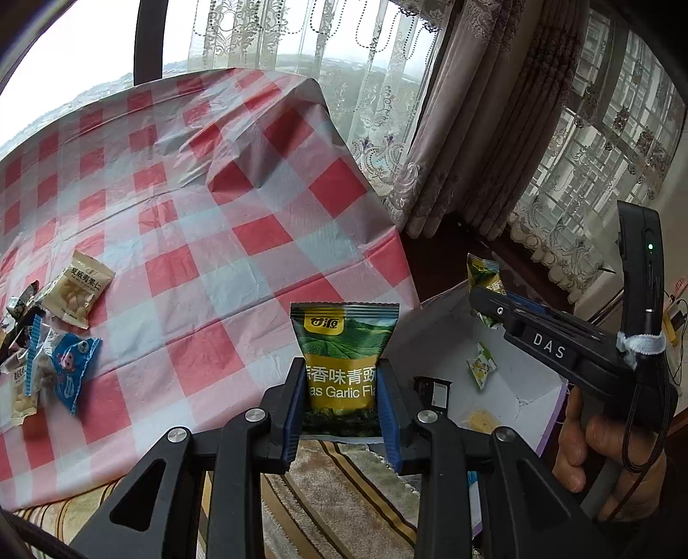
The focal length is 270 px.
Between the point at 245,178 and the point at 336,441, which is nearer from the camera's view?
the point at 336,441

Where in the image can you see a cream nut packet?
[80, 290]

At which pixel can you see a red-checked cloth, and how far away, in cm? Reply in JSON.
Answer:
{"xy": [215, 215], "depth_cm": 29.9}

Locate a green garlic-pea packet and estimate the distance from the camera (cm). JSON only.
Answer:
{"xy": [344, 340], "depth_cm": 11.3}

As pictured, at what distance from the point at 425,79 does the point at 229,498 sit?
1.302m

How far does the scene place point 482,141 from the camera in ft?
3.159

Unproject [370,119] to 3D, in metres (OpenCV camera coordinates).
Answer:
(0.120, -0.675, 0.841)

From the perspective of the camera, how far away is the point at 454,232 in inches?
62.84

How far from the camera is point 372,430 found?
0.102 m

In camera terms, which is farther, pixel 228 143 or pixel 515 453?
pixel 228 143

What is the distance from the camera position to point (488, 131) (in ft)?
3.231

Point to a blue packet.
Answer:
(71, 366)

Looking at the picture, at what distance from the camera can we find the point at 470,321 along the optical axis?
0.435 meters

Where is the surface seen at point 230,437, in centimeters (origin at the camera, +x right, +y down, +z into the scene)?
(-3.2, 4.1, 6.6)

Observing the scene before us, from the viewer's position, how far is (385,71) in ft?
2.176

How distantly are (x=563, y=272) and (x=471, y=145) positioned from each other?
104.6 cm

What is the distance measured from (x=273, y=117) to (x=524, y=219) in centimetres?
166.4

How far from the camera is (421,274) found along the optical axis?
1.286m

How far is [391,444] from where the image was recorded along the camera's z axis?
75 mm

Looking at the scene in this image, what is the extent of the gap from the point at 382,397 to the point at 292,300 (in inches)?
6.56

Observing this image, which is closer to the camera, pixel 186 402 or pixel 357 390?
pixel 357 390
